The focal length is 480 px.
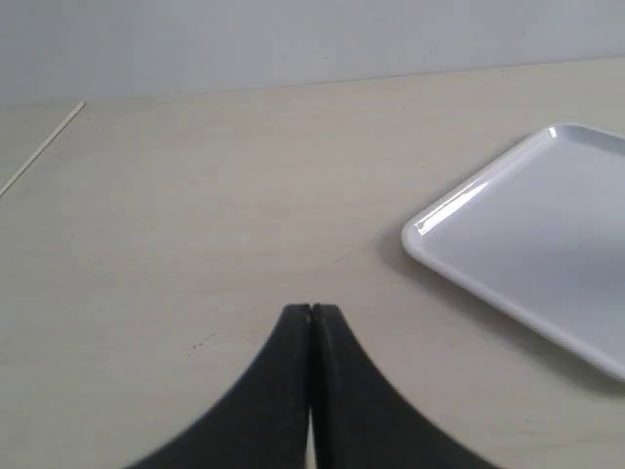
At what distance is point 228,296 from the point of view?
0.358m

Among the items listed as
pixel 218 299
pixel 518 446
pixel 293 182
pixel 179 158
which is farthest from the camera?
pixel 179 158

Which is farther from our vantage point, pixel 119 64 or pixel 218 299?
pixel 119 64

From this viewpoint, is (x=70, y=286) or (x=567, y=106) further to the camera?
(x=567, y=106)

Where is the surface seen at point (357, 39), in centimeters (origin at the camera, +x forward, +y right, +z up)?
(64.6, 6.3, 23.2)

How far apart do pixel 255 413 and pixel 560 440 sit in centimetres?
23.9

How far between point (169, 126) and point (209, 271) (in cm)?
29.8

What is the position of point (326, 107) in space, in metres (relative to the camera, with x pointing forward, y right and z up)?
(0.611, 0.020, 0.133)

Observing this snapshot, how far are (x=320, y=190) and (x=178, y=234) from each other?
0.452ft

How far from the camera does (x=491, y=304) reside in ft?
1.015

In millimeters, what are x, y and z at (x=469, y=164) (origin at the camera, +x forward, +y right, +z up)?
(463, 152, 46)

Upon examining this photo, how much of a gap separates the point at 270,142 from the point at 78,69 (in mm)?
325

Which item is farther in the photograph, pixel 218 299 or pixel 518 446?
pixel 218 299

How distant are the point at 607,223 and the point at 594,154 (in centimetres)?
10.1

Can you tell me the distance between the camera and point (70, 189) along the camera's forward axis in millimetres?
516

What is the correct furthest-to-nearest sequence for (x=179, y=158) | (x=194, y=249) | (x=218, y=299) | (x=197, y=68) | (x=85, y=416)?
(x=197, y=68)
(x=179, y=158)
(x=194, y=249)
(x=218, y=299)
(x=85, y=416)

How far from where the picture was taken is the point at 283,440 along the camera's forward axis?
0.063m

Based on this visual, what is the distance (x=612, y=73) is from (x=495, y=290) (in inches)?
15.97

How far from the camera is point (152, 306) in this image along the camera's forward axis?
0.360 meters

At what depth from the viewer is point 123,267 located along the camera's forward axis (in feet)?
1.316

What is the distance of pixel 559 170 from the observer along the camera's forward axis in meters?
0.431

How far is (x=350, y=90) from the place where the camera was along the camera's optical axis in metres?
0.648

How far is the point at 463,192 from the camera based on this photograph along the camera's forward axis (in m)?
0.413
